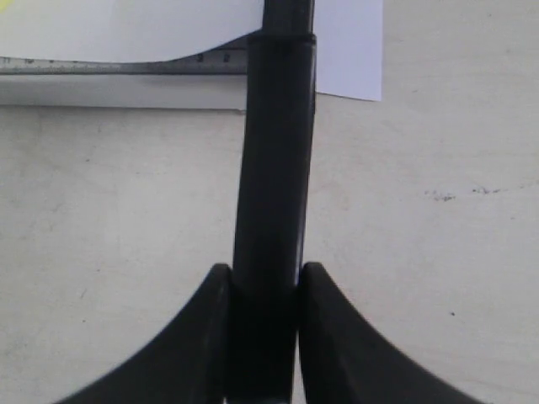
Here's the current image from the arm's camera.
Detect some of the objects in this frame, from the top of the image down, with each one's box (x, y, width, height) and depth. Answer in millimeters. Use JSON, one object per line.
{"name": "white paper sheet", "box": [0, 0, 264, 62], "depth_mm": 161}
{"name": "white paper sheet", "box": [315, 0, 68, 101], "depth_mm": 184}

